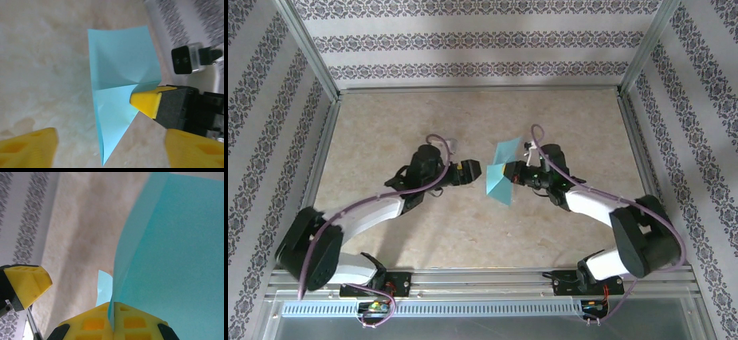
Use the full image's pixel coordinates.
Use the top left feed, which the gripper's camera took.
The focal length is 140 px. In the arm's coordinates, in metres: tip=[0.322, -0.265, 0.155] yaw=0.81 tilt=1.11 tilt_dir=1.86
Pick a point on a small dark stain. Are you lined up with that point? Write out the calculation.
Small dark stain: pixel (22, 124)
Going straight down, the gripper lands at: (36, 141)
Offset right in the picture: about -0.022 m
Offset up in the picture: about 0.020 m
Picture right, in the arm's axes = (cos(yaw), sin(yaw)) = (cos(0.81), sin(0.81)) = (0.689, 0.724)
Picture up, in the arm's axes = (-sin(yaw), cos(yaw)) = (-0.724, 0.689)
Move = offset right * picture right + offset up * picture up = -0.022 * (0.689, 0.724) + 0.020 * (-0.724, 0.689) = (-0.030, -0.002) m
Target = tip + move = (0.322, -0.265) + (-0.030, -0.002) = (0.292, -0.267) m
Distance to move = sqrt((-0.030)^2 + (-0.002)^2) = 0.030 m
Lined up (within 0.02 m)? 0.030 >= 0.02, so no
